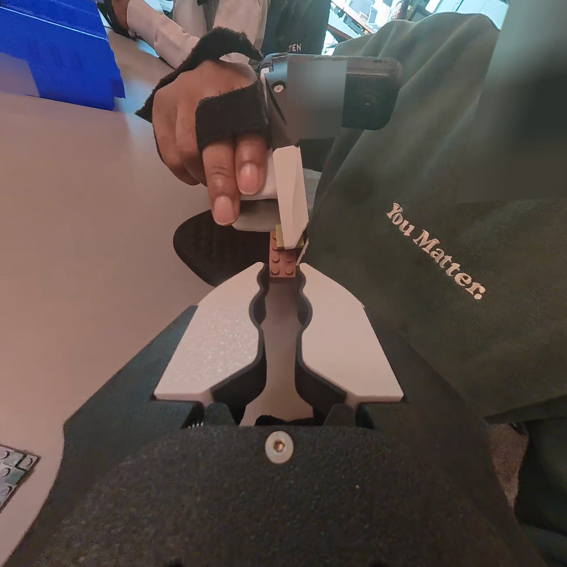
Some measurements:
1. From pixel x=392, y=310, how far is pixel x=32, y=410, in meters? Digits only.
0.329
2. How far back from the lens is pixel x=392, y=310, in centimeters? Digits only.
24.8
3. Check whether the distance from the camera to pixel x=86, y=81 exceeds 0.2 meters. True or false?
True
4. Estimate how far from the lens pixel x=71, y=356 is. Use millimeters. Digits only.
219
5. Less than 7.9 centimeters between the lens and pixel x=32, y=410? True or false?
False
